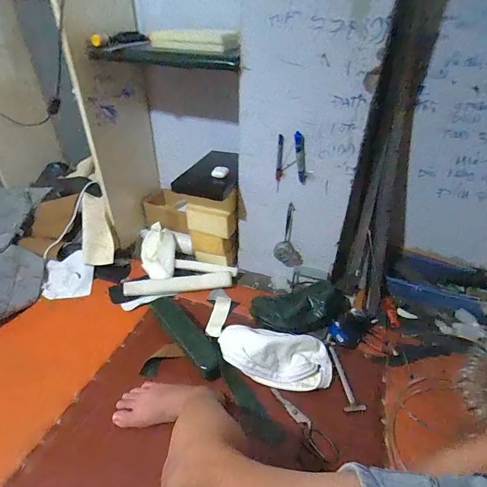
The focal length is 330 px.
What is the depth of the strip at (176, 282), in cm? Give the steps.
Opposite edges: (123, 291), (231, 279)
True size ≈ 34.7 cm
Size in the image = √((231 - 123)² + (291 - 279)²) = 109 px
Depth = focal length × true size / size in the image = 330 × 34.7 / 109 = 105.1 cm
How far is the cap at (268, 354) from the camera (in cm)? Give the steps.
Opposite edges: (220, 351), (333, 368)
True size ≈ 28.8 cm
Size in the image = √((333 - 220)² + (368 - 351)²) = 114 px
Depth = focal length × true size / size in the image = 330 × 28.8 / 114 = 83.4 cm
